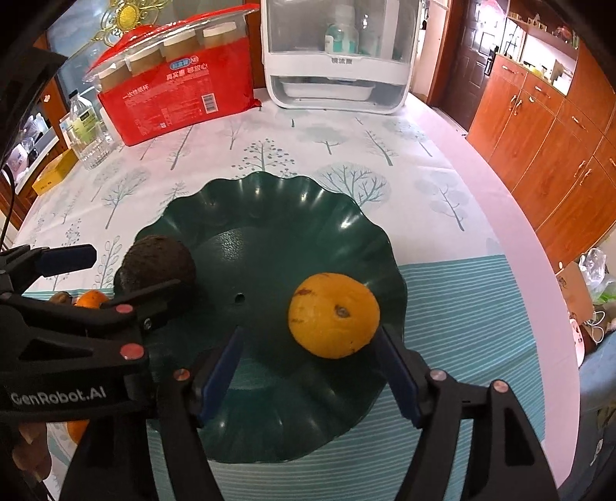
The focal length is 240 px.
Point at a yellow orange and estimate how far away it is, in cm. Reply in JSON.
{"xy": [333, 314], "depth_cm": 12.2}
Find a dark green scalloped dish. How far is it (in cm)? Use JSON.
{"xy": [308, 216], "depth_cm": 20.5}
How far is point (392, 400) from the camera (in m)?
0.141
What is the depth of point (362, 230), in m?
0.186
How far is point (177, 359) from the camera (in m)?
0.147
